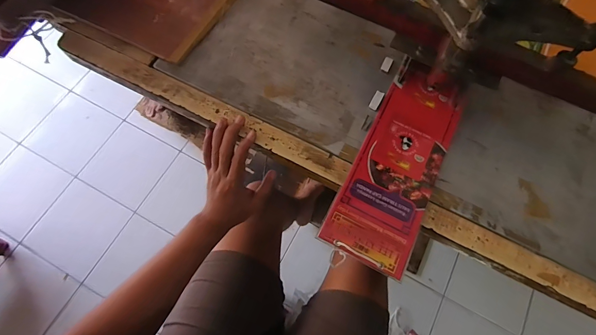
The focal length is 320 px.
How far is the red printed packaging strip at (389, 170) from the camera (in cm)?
43.1
